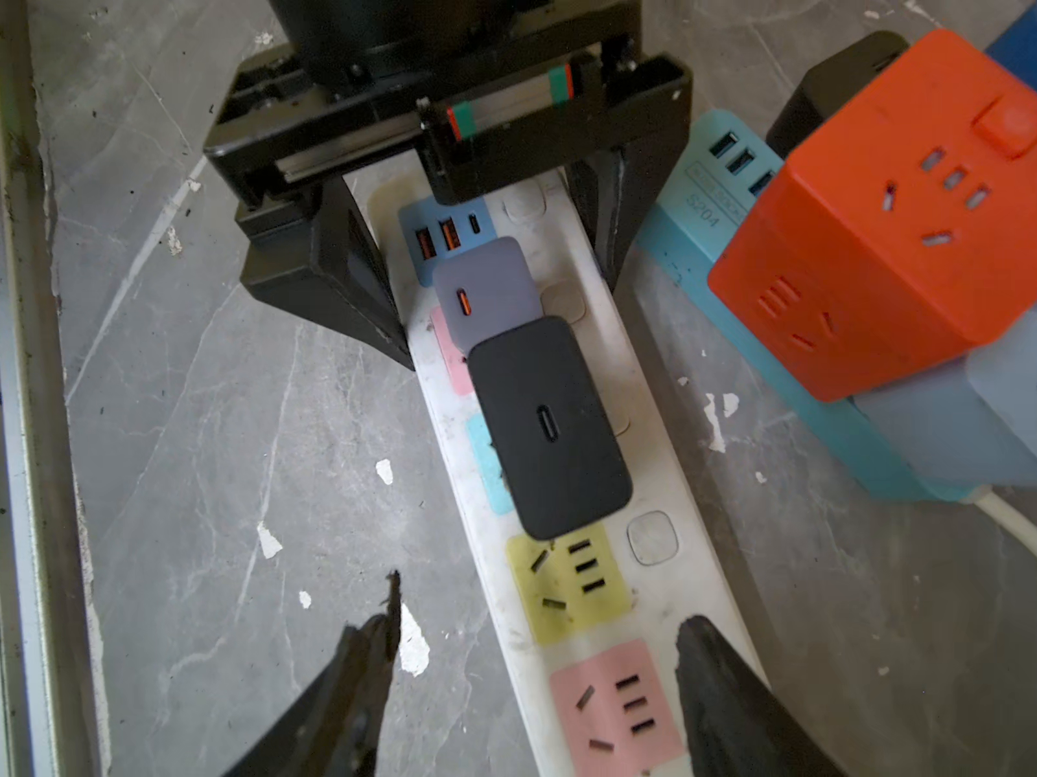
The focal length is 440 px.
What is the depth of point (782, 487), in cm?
17.7
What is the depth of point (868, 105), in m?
0.105
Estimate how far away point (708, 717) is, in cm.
7.9
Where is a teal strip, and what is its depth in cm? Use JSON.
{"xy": [696, 208], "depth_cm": 16.9}
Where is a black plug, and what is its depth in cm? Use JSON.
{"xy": [552, 428], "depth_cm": 10.6}
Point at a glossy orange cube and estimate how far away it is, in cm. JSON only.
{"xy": [906, 222], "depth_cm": 9.9}
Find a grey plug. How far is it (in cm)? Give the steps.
Position in the image: (488, 292)
Opposite edges: (442, 311), (530, 273)
Apparent size = √((530 - 442)² + (311 - 273)²) = 96 px
Physical size ≈ 2.8 cm
Distance = focal length × physical size / apparent size = 440 × 2.8 / 96 = 12.8 cm
